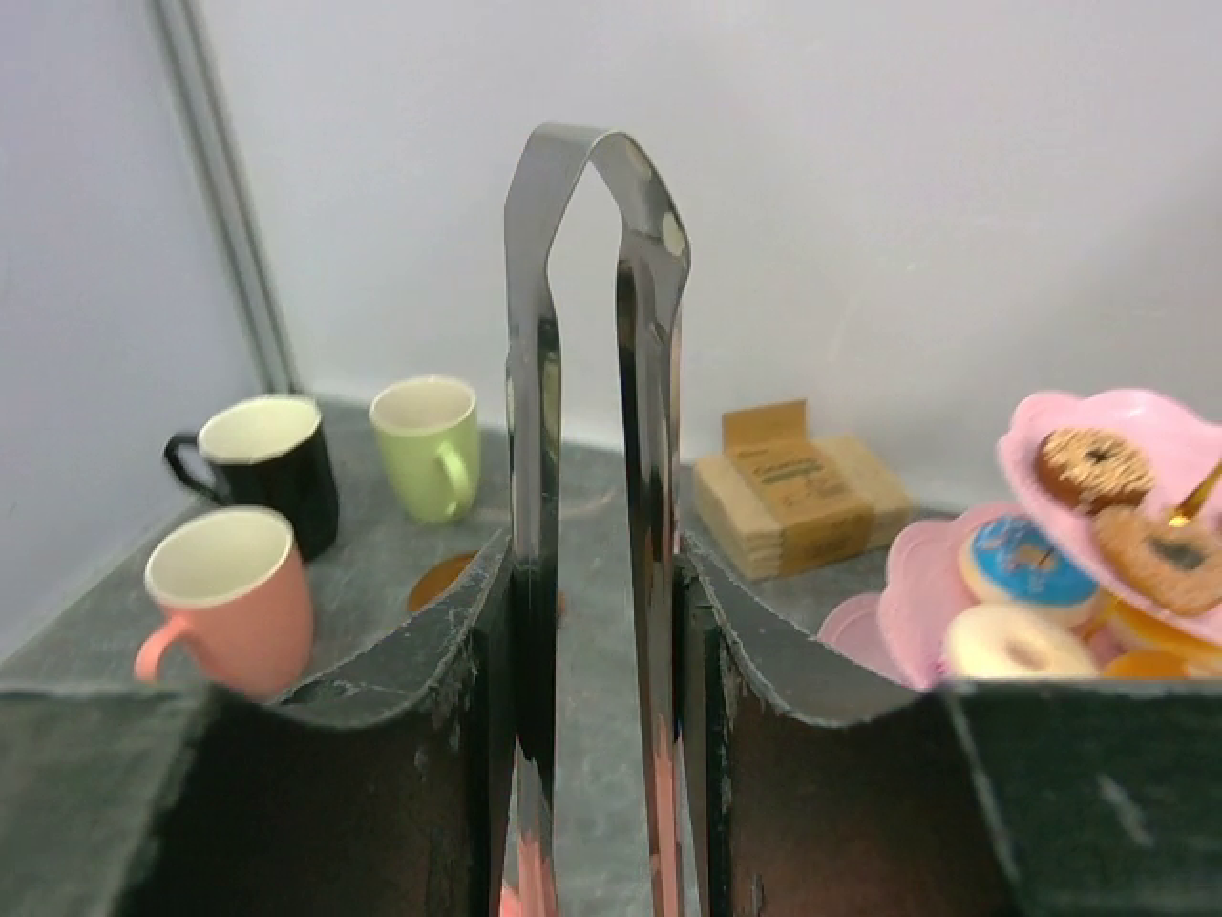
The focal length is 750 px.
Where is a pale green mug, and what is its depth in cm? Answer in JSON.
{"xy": [422, 419], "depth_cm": 60.9}
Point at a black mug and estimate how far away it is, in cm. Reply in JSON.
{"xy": [260, 447], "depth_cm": 55.6}
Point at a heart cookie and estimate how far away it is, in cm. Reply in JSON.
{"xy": [1173, 564], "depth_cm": 27.8}
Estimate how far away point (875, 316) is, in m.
0.60
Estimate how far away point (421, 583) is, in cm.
55.3
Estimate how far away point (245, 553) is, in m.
0.48
